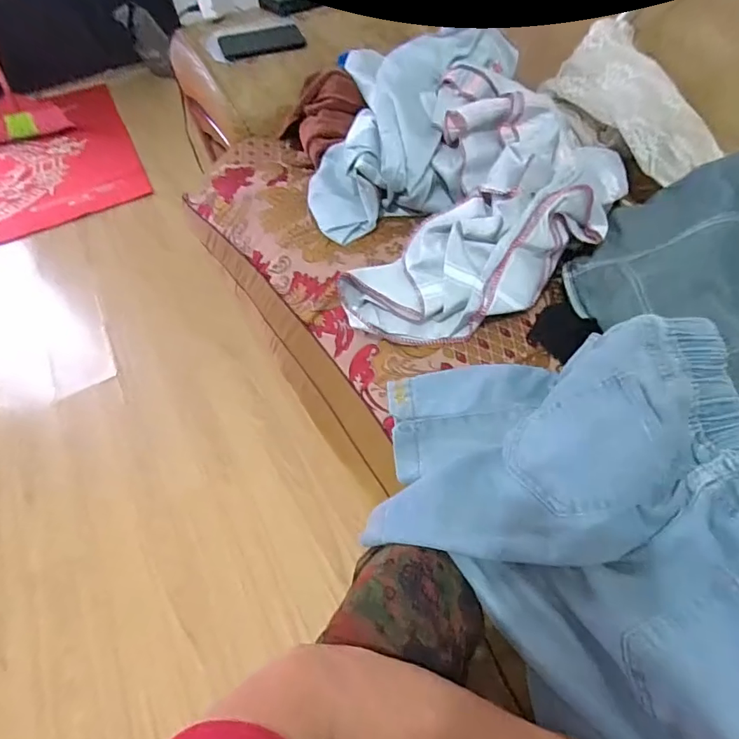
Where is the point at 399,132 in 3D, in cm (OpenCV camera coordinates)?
(4.1, -33.0, 64.9)

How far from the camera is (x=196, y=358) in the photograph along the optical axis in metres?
1.141

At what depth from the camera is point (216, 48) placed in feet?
2.916

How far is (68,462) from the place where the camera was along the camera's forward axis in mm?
1013

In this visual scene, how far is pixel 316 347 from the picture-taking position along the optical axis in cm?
61.9

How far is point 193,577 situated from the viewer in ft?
2.774

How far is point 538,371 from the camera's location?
48.7cm

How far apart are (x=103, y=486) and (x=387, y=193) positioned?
835mm

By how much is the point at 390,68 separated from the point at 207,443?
0.781 metres

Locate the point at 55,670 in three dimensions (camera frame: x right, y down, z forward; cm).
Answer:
(-52.3, 50.1, 77.6)

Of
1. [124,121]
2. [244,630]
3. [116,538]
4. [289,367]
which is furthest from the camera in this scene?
[124,121]

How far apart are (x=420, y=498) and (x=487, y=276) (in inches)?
10.63

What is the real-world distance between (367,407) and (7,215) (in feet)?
5.982

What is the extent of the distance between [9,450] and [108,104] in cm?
178.8

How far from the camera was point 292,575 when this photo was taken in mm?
812

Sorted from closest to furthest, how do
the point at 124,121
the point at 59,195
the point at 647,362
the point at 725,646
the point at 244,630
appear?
1. the point at 725,646
2. the point at 647,362
3. the point at 244,630
4. the point at 59,195
5. the point at 124,121

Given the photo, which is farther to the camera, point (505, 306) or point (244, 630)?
point (244, 630)

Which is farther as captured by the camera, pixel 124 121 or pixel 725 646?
pixel 124 121

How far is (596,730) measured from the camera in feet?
1.143

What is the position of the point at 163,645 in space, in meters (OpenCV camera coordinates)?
(-0.343, 0.459, 0.777)

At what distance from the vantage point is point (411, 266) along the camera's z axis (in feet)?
1.845

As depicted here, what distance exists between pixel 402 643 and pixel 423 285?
0.370 metres
